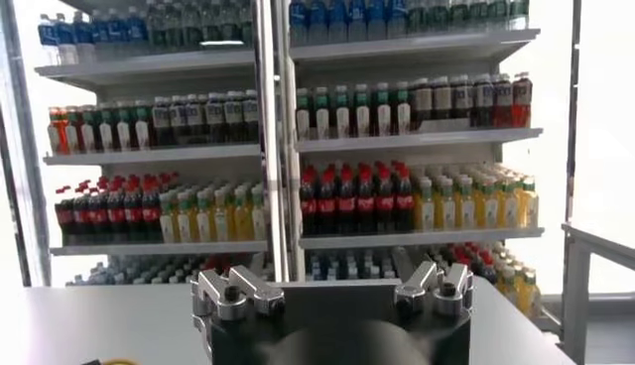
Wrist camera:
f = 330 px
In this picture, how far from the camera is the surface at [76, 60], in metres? About 1.293 metres
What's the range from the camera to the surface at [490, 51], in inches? About 50.4 inches
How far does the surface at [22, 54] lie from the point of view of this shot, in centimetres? About 186.8 centimetres
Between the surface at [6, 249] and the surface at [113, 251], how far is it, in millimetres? About 1414 millimetres
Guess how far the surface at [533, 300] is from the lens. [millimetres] About 1172 millimetres
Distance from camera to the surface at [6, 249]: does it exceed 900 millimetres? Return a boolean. True
